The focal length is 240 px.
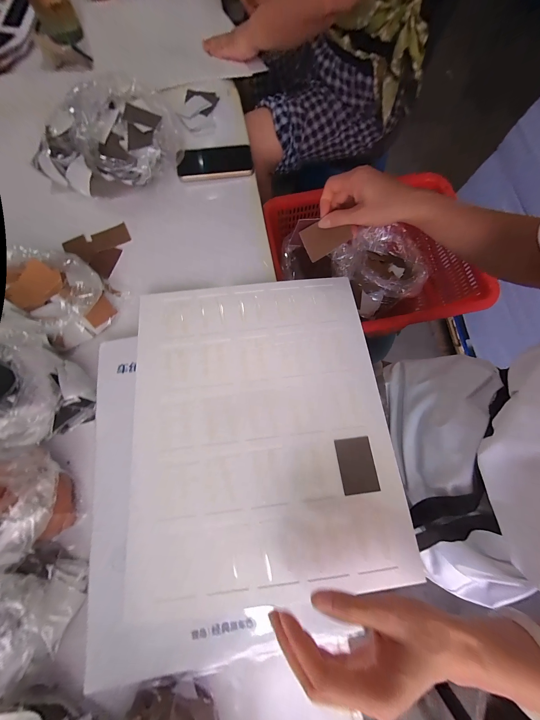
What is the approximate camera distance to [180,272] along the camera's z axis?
47.8cm

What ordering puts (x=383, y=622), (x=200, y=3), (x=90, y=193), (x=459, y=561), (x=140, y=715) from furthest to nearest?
(x=200, y=3)
(x=90, y=193)
(x=459, y=561)
(x=140, y=715)
(x=383, y=622)

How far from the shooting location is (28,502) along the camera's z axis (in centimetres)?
28.4

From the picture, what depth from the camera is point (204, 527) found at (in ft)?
0.983

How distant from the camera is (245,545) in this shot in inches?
11.54

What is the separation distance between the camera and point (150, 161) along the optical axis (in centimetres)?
44.5

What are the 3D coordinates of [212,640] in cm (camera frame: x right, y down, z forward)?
(-6.4, 31.3, 26.9)

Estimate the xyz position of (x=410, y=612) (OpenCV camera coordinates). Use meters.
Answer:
(0.115, 0.207, 0.197)

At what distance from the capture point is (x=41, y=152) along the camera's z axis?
1.557 feet

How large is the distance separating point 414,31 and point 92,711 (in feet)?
3.808

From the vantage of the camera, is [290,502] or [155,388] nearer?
[290,502]

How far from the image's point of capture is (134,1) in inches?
27.24

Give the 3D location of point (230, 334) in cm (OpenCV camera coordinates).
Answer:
(-6.1, -3.9, 37.7)

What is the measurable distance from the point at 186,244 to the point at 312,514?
0.522 m

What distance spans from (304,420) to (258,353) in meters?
0.120

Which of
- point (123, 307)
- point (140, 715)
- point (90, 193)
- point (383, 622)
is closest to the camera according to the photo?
point (383, 622)

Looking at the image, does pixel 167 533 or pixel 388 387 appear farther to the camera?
pixel 388 387

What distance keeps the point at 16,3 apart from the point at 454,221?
3.873ft

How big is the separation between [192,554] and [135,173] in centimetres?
61.5

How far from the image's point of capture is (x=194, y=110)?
21.60 inches

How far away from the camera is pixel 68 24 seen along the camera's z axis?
627 millimetres

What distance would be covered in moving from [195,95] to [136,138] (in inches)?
8.88
